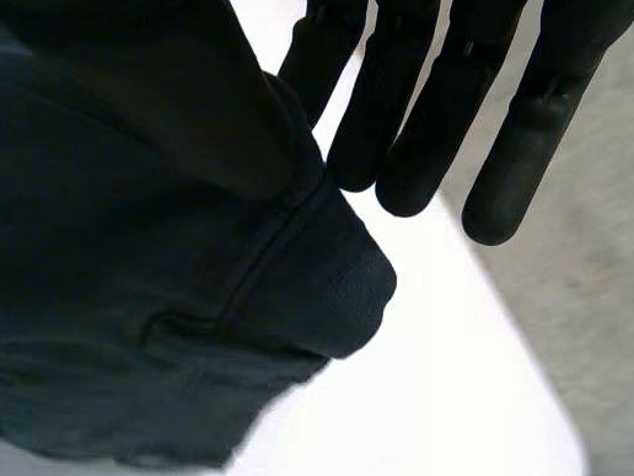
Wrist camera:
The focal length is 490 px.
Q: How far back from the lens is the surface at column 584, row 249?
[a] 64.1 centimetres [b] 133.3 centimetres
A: [a] 64.1 centimetres
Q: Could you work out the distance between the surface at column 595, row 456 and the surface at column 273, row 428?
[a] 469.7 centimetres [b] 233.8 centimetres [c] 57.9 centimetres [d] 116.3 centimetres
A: [c] 57.9 centimetres
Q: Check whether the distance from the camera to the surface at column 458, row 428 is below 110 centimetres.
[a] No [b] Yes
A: [b] Yes
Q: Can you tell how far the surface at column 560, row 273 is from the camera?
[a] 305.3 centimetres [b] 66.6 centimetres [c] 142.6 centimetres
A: [b] 66.6 centimetres
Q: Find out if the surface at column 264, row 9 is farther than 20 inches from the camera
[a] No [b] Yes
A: [b] Yes
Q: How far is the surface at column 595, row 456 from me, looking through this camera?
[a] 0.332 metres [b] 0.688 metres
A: [b] 0.688 metres
